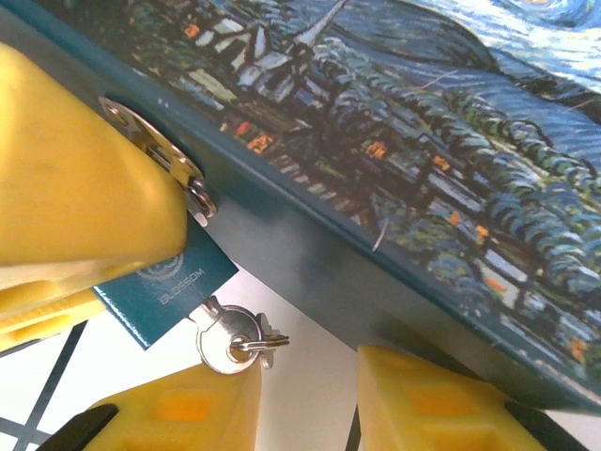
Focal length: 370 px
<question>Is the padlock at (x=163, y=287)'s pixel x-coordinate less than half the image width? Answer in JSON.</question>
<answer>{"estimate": "yes"}</answer>
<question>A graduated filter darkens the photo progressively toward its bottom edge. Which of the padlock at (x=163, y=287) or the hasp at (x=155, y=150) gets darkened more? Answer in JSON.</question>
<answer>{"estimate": "the padlock"}</answer>
